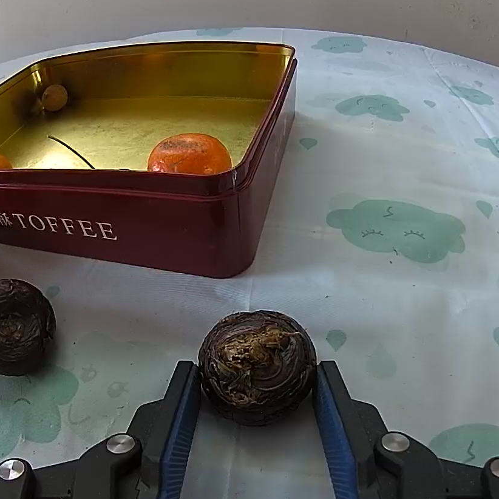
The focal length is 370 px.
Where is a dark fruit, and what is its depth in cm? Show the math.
Position in the image: (257, 360)
Opposite edges: (201, 373), (315, 362)
Size in the image = sqrt((315 - 201)^2 + (373 - 362)^2) = 115 px
True size ≈ 3.6 cm
Depth = focal length * true size / size in the image = 370 * 3.6 / 115 = 11.6 cm
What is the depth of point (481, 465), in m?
0.102
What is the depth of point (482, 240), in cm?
17.2
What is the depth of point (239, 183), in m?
0.127
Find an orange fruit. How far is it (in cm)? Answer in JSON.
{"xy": [200, 155], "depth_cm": 16.4}
